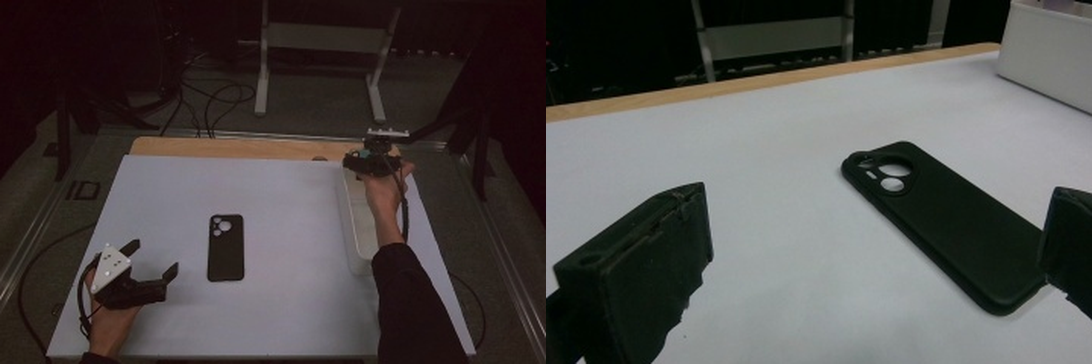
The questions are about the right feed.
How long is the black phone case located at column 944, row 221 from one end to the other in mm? About 163 mm
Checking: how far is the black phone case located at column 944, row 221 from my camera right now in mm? About 227 mm
